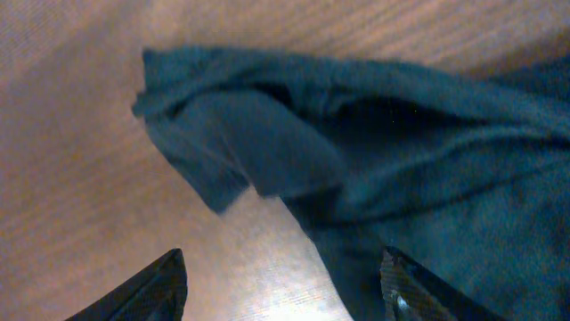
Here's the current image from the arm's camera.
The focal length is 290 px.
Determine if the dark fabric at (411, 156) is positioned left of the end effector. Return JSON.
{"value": false}

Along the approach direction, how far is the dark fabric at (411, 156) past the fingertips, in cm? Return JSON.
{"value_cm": 4}

